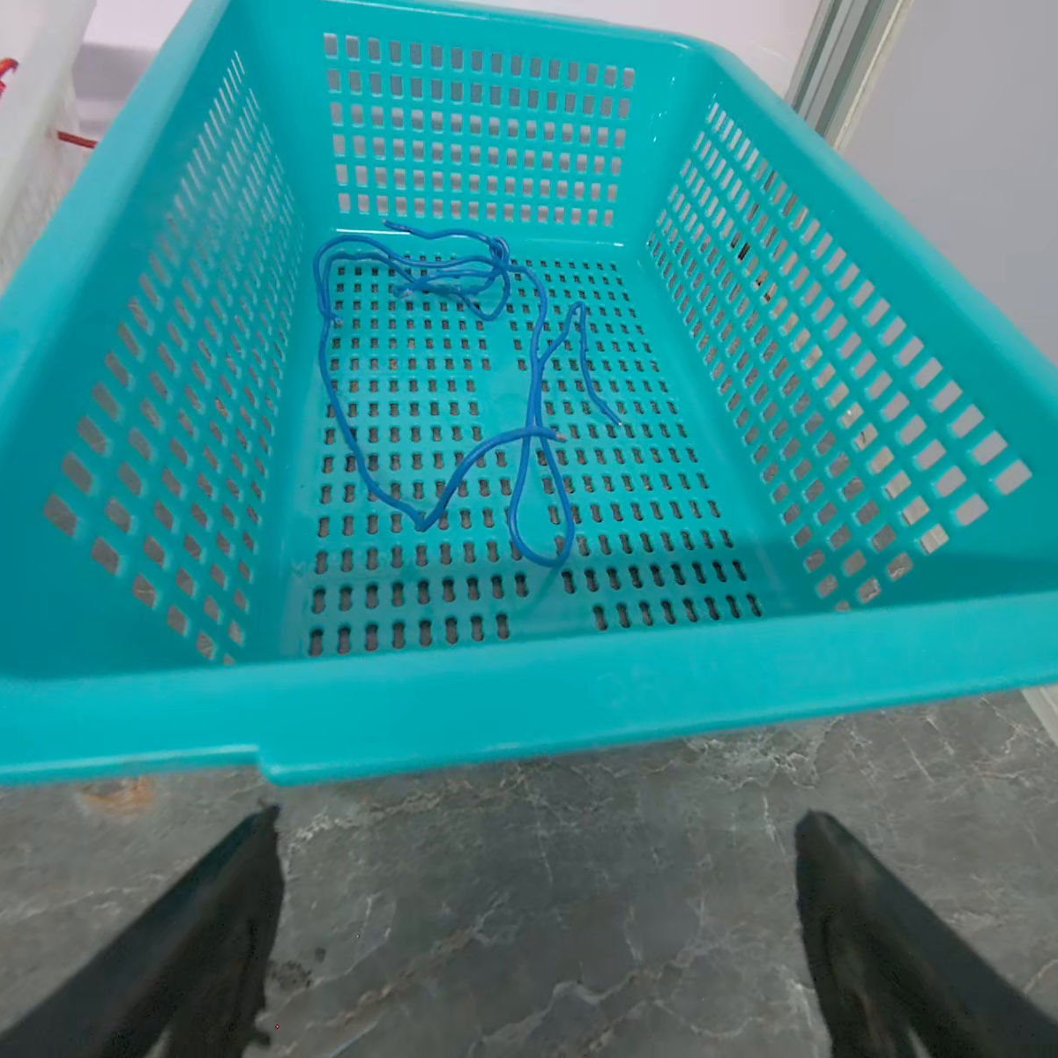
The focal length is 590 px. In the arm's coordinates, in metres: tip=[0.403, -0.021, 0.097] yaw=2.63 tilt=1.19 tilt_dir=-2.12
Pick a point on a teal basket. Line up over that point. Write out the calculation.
Teal basket: at (130, 585)
Where the gripper would land: (498, 935)
Gap right in the picture ≈ -0.088 m
Gap up in the picture ≈ 0.051 m
Picture right, in the arm's axes = (cos(yaw), sin(yaw)) = (cos(2.63), sin(2.63)) = (-0.872, 0.490)
Picture up, in the arm's axes = (-sin(yaw), cos(yaw)) = (-0.490, -0.872)
Move = gap right * picture right + gap up * picture up = -0.088 * (-0.872, 0.490) + 0.051 * (-0.490, -0.872) = (0.052, -0.088) m
Goal = tip + move = (0.403, -0.021) + (0.052, -0.088) = (0.455, -0.109) m
Length of the move = sqrt(0.052^2 + (-0.088)^2) = 0.102 m
Lined up already (within 0.02 m)? 0.102 >= 0.02, so no
